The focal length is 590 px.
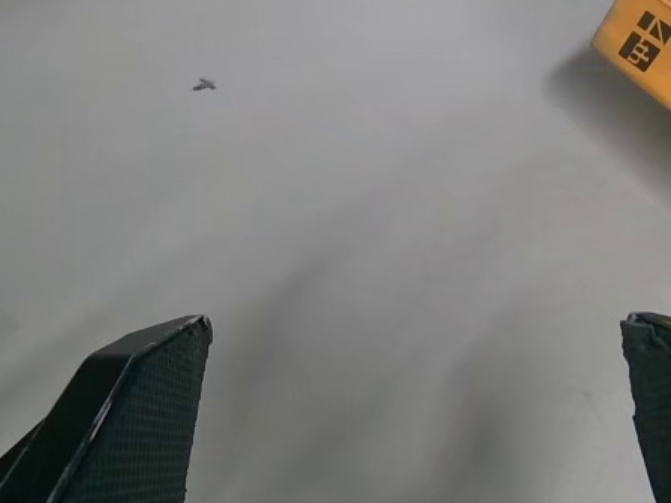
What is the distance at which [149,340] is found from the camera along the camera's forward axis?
0.08 metres

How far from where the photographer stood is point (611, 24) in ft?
0.71

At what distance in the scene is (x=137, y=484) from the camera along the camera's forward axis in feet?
0.23

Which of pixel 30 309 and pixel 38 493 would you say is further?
pixel 30 309

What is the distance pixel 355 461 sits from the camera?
15.2cm

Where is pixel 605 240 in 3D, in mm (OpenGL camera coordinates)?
(96, 4, -206)

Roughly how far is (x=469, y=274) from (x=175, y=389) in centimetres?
12.6

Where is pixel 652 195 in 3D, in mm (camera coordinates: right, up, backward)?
(122, 22, -223)

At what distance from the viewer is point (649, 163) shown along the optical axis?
233 mm

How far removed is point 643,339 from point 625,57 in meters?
0.17

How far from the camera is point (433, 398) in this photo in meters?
0.17

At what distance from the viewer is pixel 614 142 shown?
23.7 cm

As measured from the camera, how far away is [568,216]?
21.1cm

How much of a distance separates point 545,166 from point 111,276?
6.27 inches

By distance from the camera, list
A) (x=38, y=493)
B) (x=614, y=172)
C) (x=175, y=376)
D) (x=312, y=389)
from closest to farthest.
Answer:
(x=38, y=493)
(x=175, y=376)
(x=312, y=389)
(x=614, y=172)

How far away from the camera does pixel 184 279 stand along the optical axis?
180 millimetres

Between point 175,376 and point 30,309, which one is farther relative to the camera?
point 30,309

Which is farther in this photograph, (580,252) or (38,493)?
(580,252)

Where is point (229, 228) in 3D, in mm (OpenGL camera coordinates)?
(-34, 7, -194)

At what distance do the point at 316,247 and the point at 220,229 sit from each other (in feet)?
0.10

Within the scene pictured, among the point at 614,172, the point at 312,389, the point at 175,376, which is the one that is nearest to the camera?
the point at 175,376

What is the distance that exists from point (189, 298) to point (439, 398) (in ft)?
0.26
